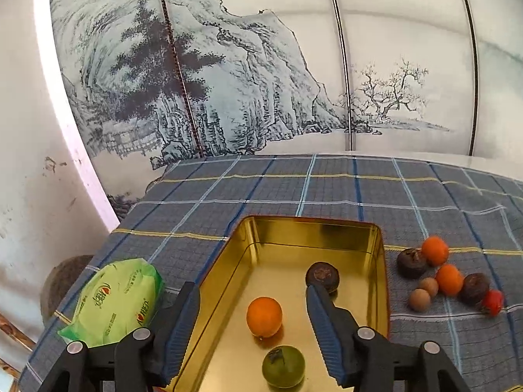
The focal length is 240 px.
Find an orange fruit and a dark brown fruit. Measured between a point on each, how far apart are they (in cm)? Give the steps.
Orange fruit: pixel (264, 315), depth ≈ 20.9 cm
Dark brown fruit: pixel (321, 275), depth ≈ 24.6 cm
Difference in the image plane ≈ 7.0 cm
Depth difference = 24.6 − 20.9 = 3.7 cm
Total distance = √(difference in the image plane² + depth difference²) = √(7.0² + 3.7²) = 7.9 cm
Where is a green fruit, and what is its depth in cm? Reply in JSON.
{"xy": [283, 365], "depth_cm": 16.2}
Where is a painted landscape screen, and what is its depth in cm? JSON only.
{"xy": [235, 79], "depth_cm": 61.2}
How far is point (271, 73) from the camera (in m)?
0.595
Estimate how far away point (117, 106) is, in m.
0.661
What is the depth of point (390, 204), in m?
0.366
